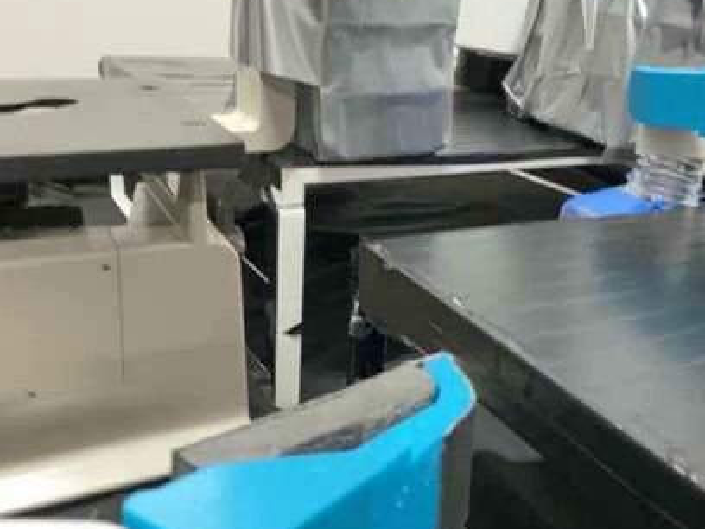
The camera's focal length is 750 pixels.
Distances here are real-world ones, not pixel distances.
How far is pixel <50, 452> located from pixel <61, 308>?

~3.0in

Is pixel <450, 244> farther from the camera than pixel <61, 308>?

No

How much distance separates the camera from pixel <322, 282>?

~24.9in

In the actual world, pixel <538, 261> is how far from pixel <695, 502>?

~5.3in

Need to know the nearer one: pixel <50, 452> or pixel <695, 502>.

Pixel <695, 502>

